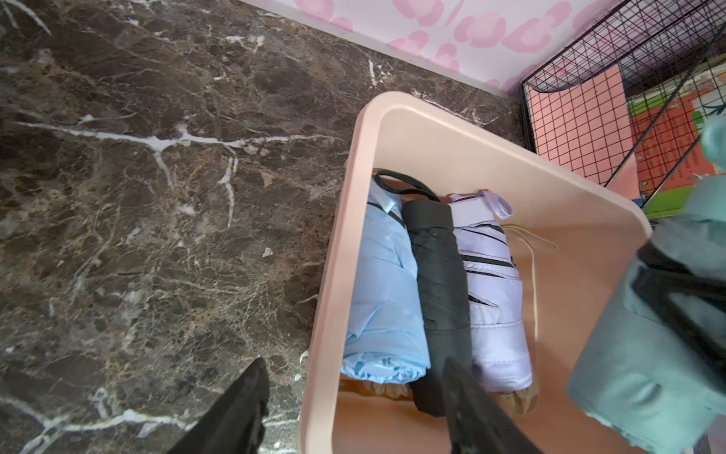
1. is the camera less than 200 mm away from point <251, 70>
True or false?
False
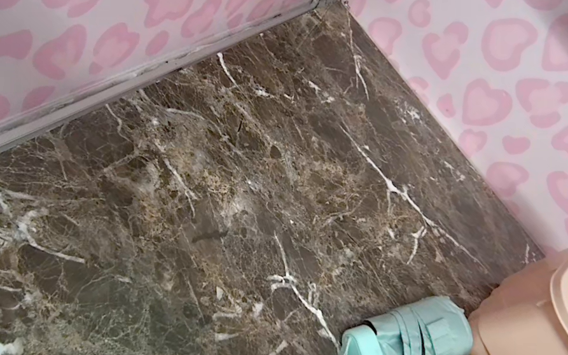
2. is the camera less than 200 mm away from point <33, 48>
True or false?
False
